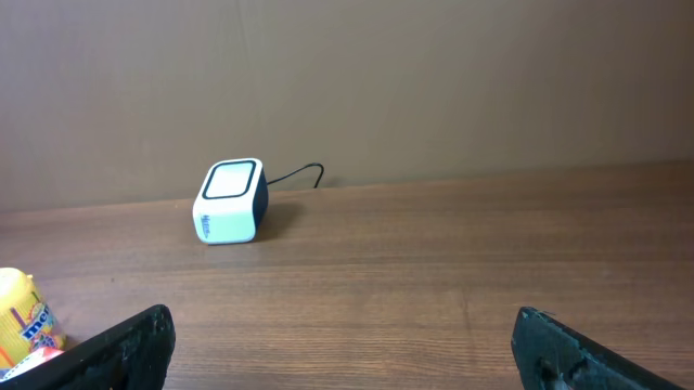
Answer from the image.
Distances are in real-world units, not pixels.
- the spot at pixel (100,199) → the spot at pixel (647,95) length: 101.0 centimetres.
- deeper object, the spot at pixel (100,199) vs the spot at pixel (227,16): The spot at pixel (100,199).
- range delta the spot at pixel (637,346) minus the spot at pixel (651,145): -29.5 centimetres.
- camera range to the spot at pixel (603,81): 54.3 centimetres.
